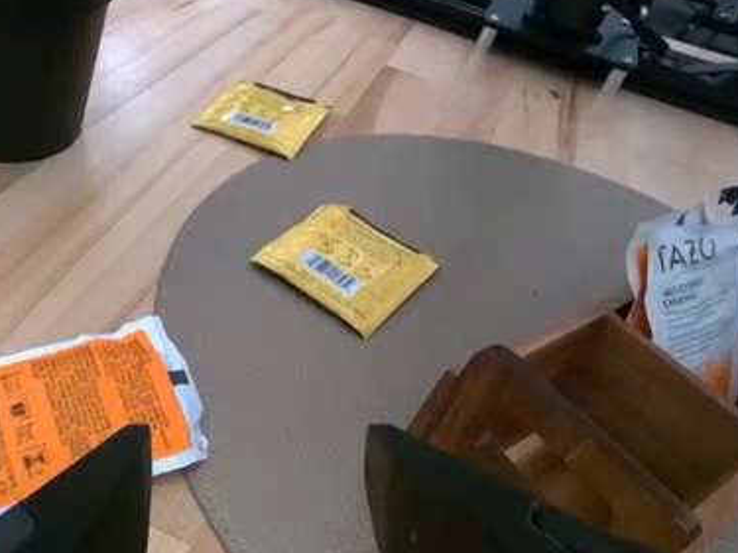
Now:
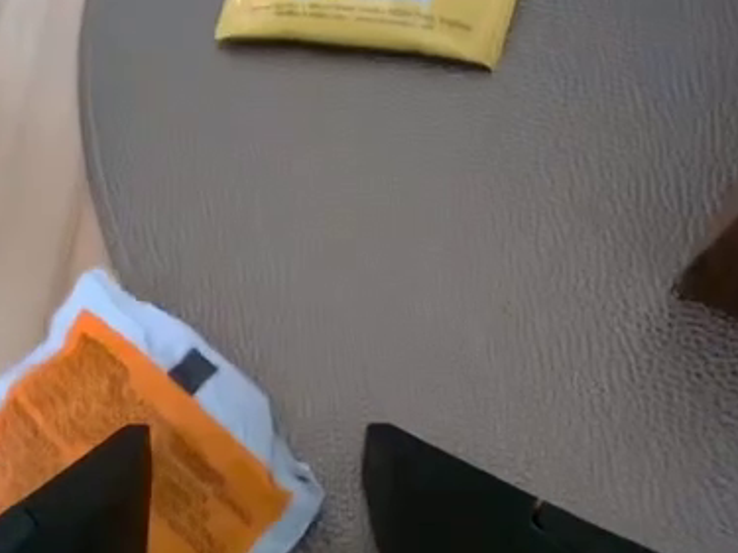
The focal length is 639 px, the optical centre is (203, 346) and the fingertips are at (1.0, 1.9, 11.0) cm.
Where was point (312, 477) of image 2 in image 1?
[204, 447]
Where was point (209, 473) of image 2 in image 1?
[163, 419]
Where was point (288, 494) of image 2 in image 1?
[190, 446]
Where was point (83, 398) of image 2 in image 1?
[123, 360]
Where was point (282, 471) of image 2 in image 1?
[193, 436]
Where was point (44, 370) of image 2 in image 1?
[108, 342]
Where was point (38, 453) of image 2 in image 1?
[89, 370]
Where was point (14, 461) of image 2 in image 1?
[76, 367]
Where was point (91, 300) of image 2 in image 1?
[147, 327]
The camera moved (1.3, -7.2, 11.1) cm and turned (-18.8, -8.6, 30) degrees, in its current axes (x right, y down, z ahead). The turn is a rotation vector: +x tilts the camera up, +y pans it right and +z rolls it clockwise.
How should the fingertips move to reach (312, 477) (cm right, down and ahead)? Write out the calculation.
In image 1: (204, 447)
Lens distortion: small
Without the rotation = (204, 447) rotated by (18.8, 8.6, -30) degrees = (294, 205)
Shift in y = 205 − 477 = -272 px
Pixels from centre = 205 − 346 = -141 px
Depth = (focal length × move down − pixels from centre × move ahead) ÷ shift = (639 × (-7.2) − (-141) × 11.1) ÷ (-272) = (-4600.8 − (-1565.1)) ÷ (-272) = -3035.7 ÷ (-272) = 11.2 cm
Right of the camera = (x − centre x) × depth ÷ focal length = (312 − 203) × 11.2 ÷ 639 = 1.9 cm
Down from the camera = (y − centre y) × depth ÷ focal length = (477 − 346) × 11.2 ÷ 639 = 2.3 cm
Offset = (right, down, depth) − fingertips = (1.9, 2.3, 11.2) − (1.0, 1.9, 11.0) = (0.9, 0.4, 0.2) cm
Between the fingers? yes
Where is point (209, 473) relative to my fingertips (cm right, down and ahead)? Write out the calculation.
In image 1: (163, 419)
Lens distortion: small
Without the rotation = (163, 419) rotated by (18.8, 8.6, -30) degrees = (243, 201)
Shift in y = 201 − 473 = -272 px
Pixels from centre = 201 − 346 = -145 px
Depth = (focal length × move down − pixels from centre × move ahead) ÷ shift = (639 × (-7.2) − (-145) × 11.1) ÷ (-272) = (-4600.8 − (-1609.5)) ÷ (-272) = -2991.3 ÷ (-272) = 11.0 cm
Right of the camera = (x − centre x) × depth ÷ focal length = (209 − 203) × 11.0 ÷ 639 = 0.1 cm
Down from the camera = (y − centre y) × depth ÷ focal length = (473 − 346) × 11.0 ÷ 639 = 2.2 cm
Offset = (right, down, depth) − fingertips = (0.1, 2.2, 11.0) − (1.0, 1.9, 11.0) = (-0.9, 0.3, 0.0) cm
Between the fingers? yes
